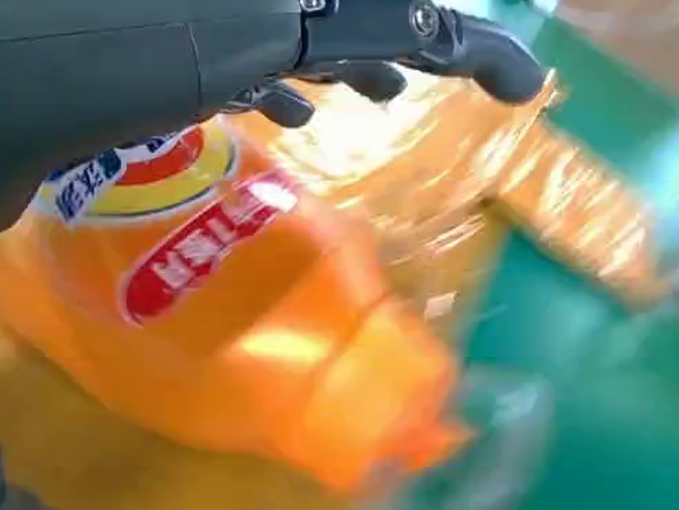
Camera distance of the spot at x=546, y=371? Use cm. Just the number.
27.1

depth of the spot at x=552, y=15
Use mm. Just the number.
682

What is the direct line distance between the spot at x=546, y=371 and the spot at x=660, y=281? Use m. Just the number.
0.138

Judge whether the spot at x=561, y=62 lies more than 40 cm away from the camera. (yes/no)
Yes.

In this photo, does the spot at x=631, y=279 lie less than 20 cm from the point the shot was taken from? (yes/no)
No.

